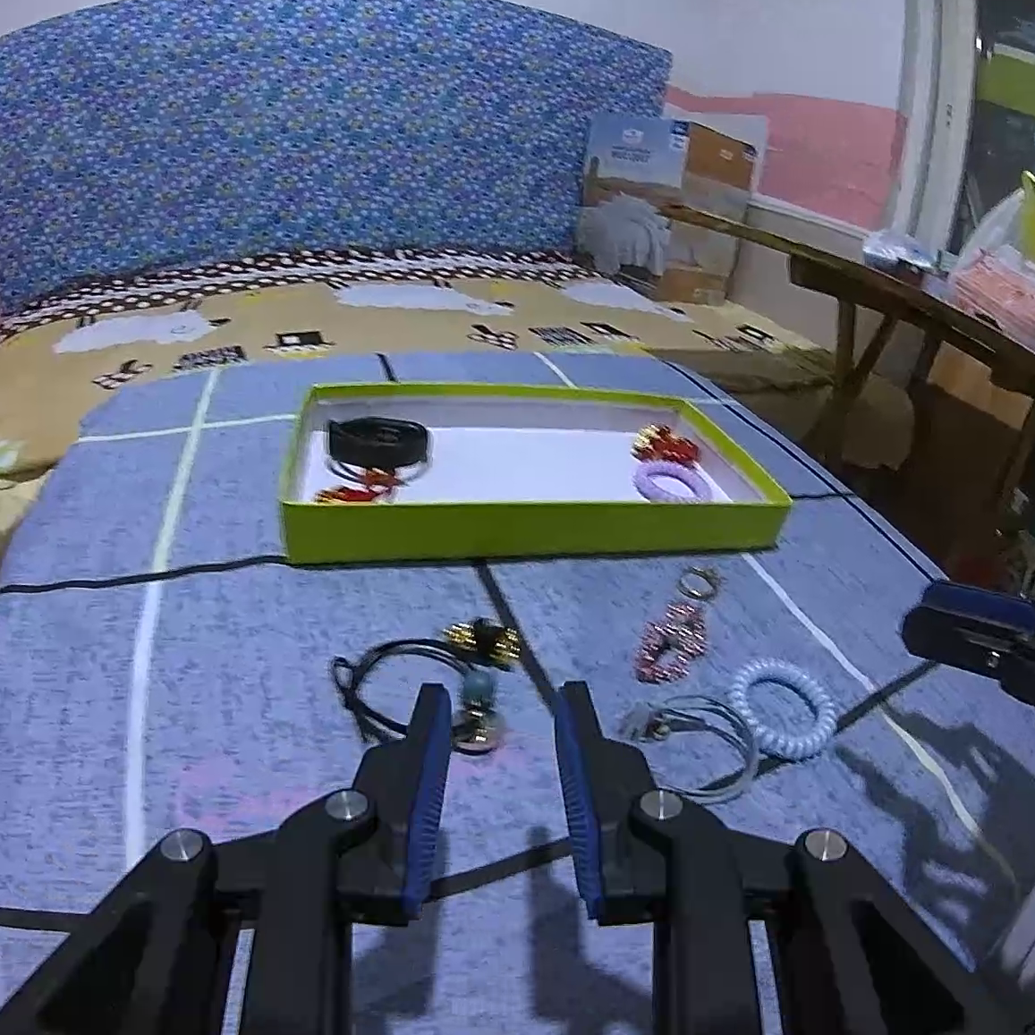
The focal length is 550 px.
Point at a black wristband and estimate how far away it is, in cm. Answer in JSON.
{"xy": [386, 444], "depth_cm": 30.0}
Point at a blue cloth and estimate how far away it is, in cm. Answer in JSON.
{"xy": [241, 723], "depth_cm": 17.6}
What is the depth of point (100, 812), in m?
0.133
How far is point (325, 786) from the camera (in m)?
0.164
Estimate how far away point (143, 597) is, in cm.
21.3
